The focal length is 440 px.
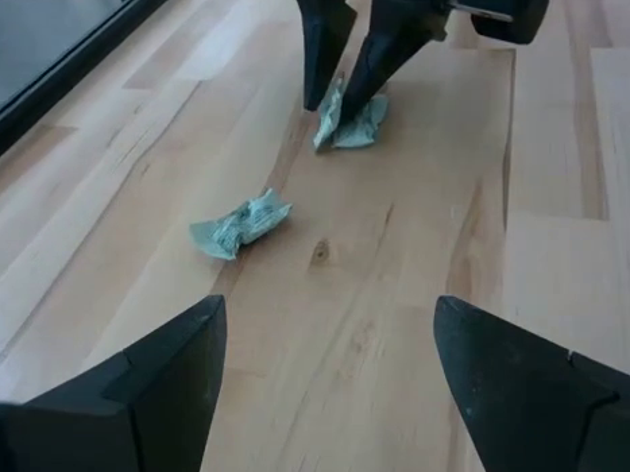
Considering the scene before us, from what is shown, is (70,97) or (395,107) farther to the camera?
(70,97)

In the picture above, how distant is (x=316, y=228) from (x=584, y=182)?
0.136 meters

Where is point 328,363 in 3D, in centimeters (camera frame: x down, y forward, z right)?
(5.3, 18.1, 0.5)

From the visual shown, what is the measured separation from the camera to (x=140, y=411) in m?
0.059

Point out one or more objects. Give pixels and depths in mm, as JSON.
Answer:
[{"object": "sachet", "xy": [352, 123], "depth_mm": 272}]

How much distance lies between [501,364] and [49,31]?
332.5cm

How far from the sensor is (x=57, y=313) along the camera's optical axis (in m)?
0.218

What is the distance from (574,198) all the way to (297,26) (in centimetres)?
27.4

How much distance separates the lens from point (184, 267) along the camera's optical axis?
8.87 inches

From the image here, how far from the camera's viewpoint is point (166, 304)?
21.2cm

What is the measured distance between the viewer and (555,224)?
0.210m

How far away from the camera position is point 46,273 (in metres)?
0.237

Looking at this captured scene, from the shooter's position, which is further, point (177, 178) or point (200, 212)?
point (177, 178)

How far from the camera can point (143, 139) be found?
308 millimetres

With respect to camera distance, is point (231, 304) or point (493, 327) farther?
point (231, 304)

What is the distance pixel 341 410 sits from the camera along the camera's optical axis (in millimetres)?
168

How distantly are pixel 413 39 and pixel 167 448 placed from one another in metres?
0.258

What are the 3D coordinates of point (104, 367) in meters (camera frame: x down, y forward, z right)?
(0.021, 0.067, -0.033)
